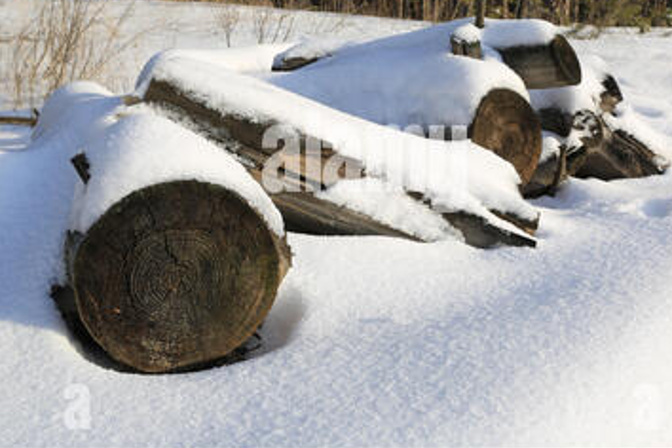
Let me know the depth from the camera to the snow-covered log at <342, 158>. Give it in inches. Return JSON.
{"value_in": 77.5}
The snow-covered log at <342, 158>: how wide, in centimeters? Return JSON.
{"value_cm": 27.1}
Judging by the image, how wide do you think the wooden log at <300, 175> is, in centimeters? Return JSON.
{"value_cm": 20.3}
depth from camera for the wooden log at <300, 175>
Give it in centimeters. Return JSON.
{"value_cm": 194.1}
